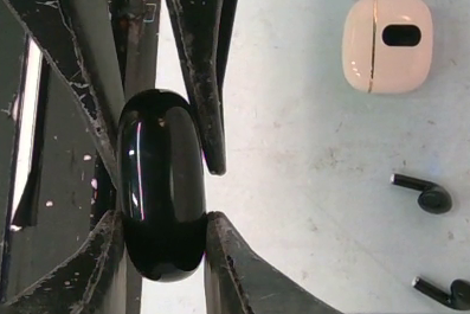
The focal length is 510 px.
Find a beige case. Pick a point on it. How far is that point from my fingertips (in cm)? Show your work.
Where the fingertips would meet: at (166, 223), depth ~ 14.9 cm
Beige case: at (385, 69), depth ~ 26.4 cm
Ahead = object depth - fingertip depth = 26.4 - 14.9 = 11.5 cm
Right of the fingertips ~ 11.3 cm
Down from the fingertips ~ -6.6 cm
Total distance = sqrt(ahead**2 + right**2 + down**2) = sqrt(11.5**2 + 11.3**2 + (-6.6)**2) = 17.4 cm
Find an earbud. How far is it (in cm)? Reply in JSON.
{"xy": [465, 298], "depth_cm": 24.4}
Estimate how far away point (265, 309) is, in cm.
7.8
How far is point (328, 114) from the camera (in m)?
0.290
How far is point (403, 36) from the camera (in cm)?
26.2
